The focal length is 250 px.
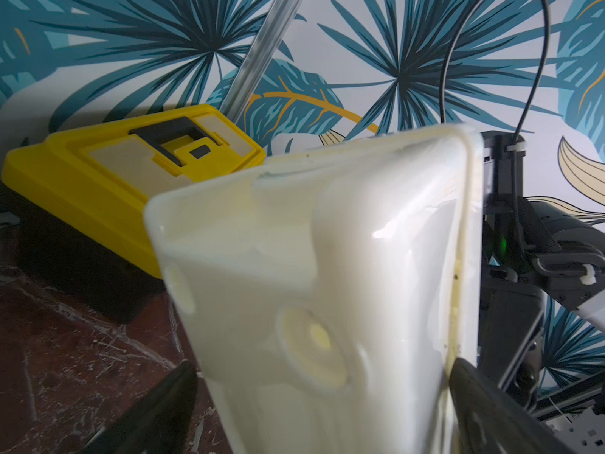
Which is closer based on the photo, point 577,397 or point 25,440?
point 25,440

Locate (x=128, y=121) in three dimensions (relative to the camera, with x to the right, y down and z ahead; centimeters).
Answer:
(-21.7, -12.4, 33.7)

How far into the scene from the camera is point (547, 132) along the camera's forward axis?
1.416ft

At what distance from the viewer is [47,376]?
287mm

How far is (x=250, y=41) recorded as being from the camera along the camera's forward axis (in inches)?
20.89

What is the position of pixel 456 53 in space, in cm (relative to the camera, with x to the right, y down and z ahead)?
(28.5, -29.9, 44.7)

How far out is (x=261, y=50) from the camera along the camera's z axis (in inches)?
21.49

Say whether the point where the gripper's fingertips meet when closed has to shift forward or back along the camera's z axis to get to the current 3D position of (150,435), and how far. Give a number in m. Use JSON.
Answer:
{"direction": "back", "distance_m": 0.021}

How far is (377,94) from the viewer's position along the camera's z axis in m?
0.51

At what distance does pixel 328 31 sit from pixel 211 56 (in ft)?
0.77

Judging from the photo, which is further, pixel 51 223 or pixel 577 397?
pixel 577 397

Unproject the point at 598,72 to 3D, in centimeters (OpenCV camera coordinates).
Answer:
(49.6, -24.3, 38.5)

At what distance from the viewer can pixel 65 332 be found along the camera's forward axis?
1.046 feet

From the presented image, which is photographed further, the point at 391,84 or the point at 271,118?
the point at 271,118

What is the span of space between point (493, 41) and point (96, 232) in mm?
643

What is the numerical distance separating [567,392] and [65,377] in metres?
0.96

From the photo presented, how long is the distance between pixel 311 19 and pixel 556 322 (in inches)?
32.35

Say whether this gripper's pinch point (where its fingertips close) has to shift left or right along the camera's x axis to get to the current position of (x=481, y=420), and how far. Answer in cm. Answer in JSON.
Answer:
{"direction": "right", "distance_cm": 4.6}

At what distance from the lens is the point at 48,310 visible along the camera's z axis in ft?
1.06

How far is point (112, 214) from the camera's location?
26.2 centimetres

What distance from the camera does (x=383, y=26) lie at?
47.4cm

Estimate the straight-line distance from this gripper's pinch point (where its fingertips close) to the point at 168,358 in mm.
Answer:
349

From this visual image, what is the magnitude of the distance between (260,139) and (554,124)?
59.5cm

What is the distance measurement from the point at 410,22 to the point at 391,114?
15.1 centimetres

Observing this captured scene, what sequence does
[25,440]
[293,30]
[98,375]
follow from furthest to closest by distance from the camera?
1. [293,30]
2. [98,375]
3. [25,440]

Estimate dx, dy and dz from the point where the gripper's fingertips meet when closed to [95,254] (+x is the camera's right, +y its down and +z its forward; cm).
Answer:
(-21.8, -2.4, 18.1)

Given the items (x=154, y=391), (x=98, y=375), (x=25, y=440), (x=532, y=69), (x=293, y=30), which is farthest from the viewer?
(x=293, y=30)
